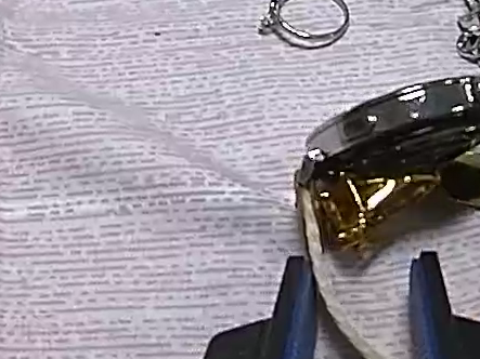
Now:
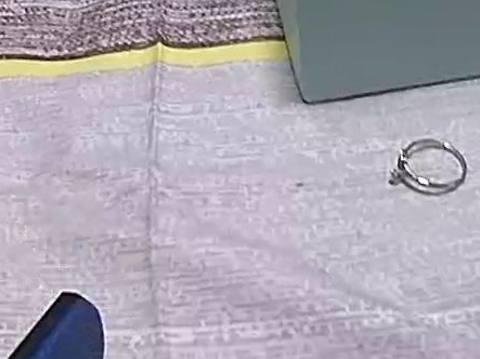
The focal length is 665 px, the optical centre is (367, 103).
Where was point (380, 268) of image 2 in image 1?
[236, 133]
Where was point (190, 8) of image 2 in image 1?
out of view
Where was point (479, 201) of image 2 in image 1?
[359, 59]
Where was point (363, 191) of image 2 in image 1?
[227, 42]
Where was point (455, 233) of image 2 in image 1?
[327, 93]
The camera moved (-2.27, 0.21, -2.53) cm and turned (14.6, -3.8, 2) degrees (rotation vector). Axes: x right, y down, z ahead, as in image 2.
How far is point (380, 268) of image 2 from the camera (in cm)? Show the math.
Match in image 1: (236, 133)
Lens distortion: small
Without the rotation = (236, 133) rotated by (-14.6, 3.8, -2) degrees = (281, 311)
Shift in x = 281 - 380 = -99 px
Pixels from centre = 281 - 367 = -86 px
Depth = (focal length * move right - pixels from centre * move ahead) / shift = (665 * (-2.27) - (-86) * (-2.53)) / (-99) = (-1509.55 - 217.58) / (-99) = -1727.13 / (-99) = 17.4 cm
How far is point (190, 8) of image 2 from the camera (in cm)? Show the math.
Match in image 1: out of view, so can't triangulate
Estimated depth: about 26.5 cm
